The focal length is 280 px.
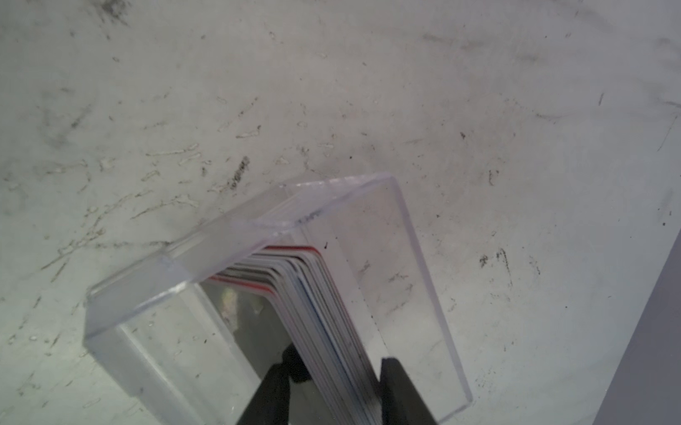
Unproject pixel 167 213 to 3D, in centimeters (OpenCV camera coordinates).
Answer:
(-7.5, 0.0, 11.9)

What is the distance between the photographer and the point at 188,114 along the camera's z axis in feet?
0.38

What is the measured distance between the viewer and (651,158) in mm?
268

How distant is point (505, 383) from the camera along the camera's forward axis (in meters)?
0.23

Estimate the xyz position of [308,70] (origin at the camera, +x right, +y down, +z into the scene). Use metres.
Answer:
(-0.015, -0.063, 0.135)

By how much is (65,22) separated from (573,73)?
0.947 ft

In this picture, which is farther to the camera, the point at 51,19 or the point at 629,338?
the point at 629,338

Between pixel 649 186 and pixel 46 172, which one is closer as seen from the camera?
pixel 46 172

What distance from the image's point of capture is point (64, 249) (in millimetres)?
106

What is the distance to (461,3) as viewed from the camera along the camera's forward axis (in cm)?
16.3

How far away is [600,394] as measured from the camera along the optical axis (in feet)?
0.99

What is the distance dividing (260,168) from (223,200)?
0.02m

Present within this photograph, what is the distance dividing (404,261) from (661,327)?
0.40 metres

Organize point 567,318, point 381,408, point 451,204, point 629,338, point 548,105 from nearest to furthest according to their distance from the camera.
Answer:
point 381,408 → point 451,204 → point 548,105 → point 567,318 → point 629,338

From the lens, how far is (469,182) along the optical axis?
185 mm

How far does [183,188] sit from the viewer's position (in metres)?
0.12

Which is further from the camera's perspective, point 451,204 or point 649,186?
point 649,186

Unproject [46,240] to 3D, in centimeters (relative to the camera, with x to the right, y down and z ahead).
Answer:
(-11.3, 1.0, 10.4)

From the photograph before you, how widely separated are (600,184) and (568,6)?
0.13 meters

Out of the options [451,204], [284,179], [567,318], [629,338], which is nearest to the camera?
[284,179]

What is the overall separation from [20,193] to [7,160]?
0.036 ft

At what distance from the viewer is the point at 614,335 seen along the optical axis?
0.968 feet

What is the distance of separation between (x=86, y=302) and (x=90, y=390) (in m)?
0.04
